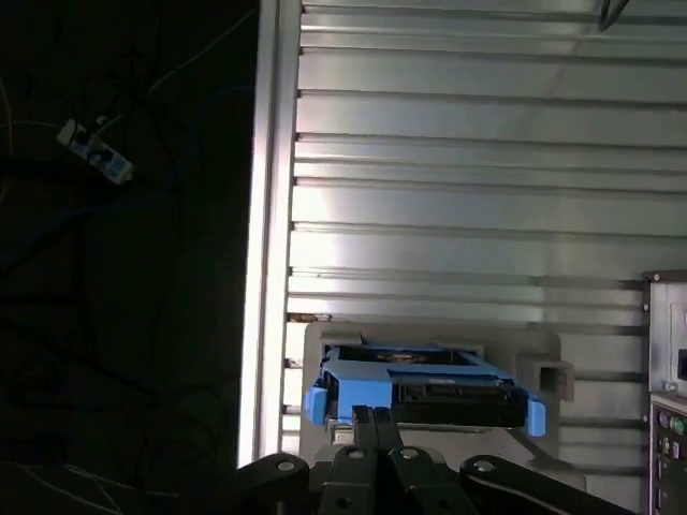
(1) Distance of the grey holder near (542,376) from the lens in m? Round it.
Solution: The grey holder near (542,376) sits about 0.34m away.
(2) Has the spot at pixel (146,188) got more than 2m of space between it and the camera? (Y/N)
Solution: N.
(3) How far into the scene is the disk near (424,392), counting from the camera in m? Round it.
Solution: About 0.21m from the camera.
